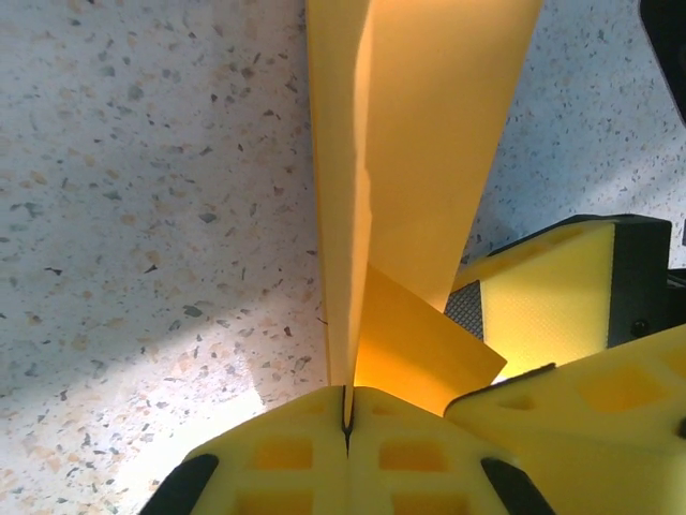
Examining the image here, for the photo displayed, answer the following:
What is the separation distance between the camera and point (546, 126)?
165 millimetres

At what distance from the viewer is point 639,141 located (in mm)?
192

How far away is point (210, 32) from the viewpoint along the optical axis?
0.353 feet

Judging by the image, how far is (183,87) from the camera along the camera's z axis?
0.11 m

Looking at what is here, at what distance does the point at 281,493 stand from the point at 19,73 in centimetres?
10.3

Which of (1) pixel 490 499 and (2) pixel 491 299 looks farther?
(2) pixel 491 299

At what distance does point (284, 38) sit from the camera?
4.56 inches

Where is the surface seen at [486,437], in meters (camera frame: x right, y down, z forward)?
(0.023, 0.029, 0.067)

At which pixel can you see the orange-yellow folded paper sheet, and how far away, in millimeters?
[429,161], 139 millimeters

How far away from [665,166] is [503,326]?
15.2cm

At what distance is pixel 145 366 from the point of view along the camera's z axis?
11.3 cm

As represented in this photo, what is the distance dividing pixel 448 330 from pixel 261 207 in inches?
2.51

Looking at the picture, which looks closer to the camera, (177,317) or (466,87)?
(177,317)

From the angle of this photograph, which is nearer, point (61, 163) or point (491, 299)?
point (61, 163)

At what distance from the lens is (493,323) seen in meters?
0.12

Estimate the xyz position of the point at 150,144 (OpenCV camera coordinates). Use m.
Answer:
(-0.049, -0.029, 0.106)

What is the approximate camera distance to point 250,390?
0.419ft
